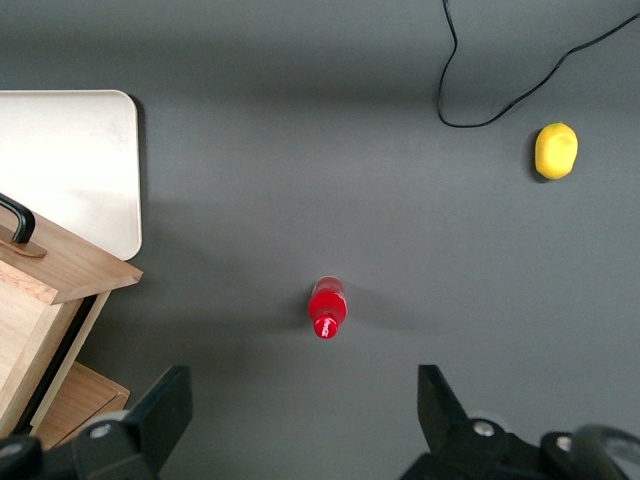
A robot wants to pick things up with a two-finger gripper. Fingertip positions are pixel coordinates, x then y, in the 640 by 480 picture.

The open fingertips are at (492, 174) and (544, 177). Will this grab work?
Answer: No

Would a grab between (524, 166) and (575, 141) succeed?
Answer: Yes

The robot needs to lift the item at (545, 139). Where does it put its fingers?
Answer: [[522, 145], [579, 156]]

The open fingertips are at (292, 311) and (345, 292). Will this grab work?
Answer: No

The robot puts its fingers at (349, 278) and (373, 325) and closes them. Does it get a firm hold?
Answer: No

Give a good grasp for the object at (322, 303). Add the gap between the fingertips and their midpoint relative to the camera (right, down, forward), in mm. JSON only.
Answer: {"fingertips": [[305, 312], [349, 328]], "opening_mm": 56, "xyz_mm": [3, 97, 465]}

